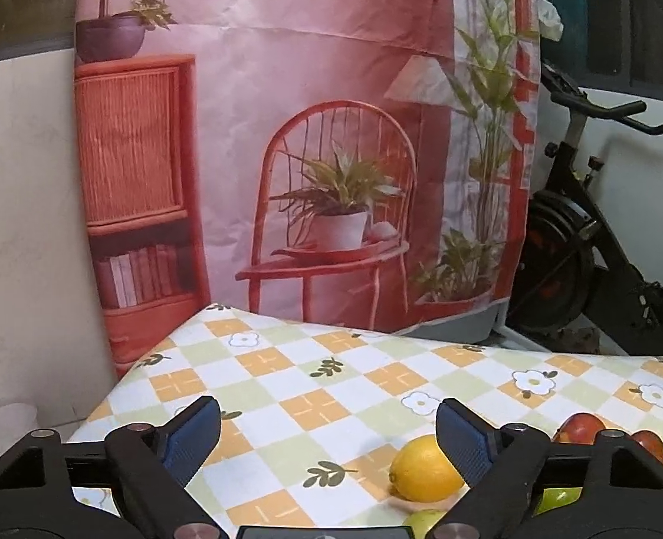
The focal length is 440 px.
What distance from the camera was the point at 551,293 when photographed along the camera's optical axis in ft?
4.512

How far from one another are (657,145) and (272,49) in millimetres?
1305

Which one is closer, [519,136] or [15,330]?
[15,330]

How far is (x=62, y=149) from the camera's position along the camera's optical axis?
85.4 cm

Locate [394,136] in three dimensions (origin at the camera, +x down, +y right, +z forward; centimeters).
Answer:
(-30.7, 14.4, 97.9)

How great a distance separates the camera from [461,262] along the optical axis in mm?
1237

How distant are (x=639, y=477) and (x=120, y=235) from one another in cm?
79.1

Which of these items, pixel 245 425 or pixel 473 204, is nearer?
pixel 245 425

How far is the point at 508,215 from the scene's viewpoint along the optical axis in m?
1.285

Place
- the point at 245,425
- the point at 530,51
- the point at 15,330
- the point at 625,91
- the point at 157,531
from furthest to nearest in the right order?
the point at 625,91 > the point at 530,51 > the point at 15,330 > the point at 245,425 > the point at 157,531

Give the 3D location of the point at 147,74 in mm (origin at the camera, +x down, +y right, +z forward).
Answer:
(-339, -310, 656)

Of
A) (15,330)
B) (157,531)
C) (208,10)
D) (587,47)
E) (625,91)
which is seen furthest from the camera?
(587,47)

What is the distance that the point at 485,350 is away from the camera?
562 mm

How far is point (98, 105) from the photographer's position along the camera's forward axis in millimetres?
630

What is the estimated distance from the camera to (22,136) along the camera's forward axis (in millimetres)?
793

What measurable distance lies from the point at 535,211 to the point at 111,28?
1.322 meters

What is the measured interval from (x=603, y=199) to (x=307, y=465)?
5.073ft

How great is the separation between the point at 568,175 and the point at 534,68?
36.2 centimetres

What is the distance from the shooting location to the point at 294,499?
1.057 ft

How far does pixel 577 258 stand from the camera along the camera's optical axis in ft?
4.162

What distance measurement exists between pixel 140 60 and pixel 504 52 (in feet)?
3.143

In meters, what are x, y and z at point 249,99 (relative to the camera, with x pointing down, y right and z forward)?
(-0.318, -0.152, 0.775)

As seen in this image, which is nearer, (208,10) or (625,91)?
(208,10)
